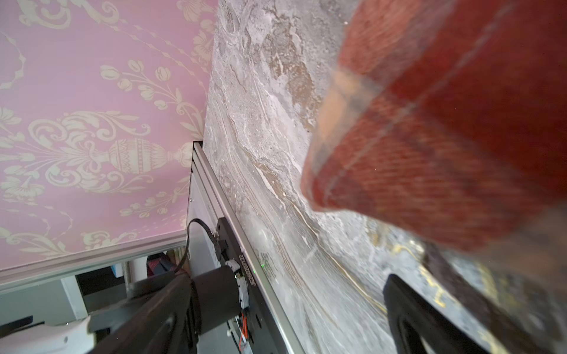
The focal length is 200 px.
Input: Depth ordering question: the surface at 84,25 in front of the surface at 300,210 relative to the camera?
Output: No
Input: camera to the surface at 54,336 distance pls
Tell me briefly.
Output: In camera coordinates, the surface at 54,336 has a depth of 210mm.
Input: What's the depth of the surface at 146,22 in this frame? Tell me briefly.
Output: In camera coordinates, the surface at 146,22 has a depth of 311mm.
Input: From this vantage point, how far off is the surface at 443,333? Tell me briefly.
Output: Seen from the camera, the surface at 443,333 lies at a depth of 62mm.
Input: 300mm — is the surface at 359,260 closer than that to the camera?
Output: Yes
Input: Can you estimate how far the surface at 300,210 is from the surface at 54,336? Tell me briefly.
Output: The surface at 54,336 and the surface at 300,210 are 290mm apart.
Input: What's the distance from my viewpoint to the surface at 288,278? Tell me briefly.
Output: Looking through the camera, the surface at 288,278 is about 203mm away.
